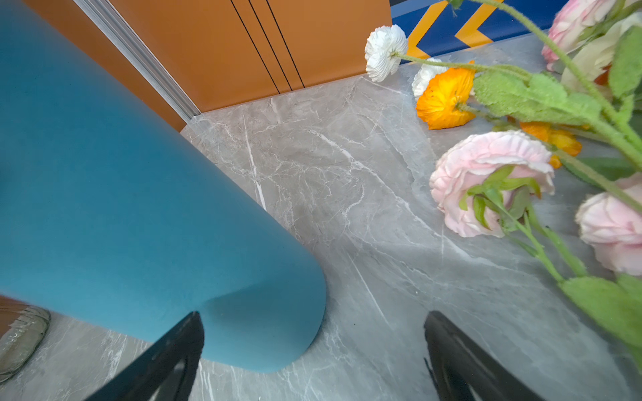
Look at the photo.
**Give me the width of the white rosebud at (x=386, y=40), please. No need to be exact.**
6 centimeters

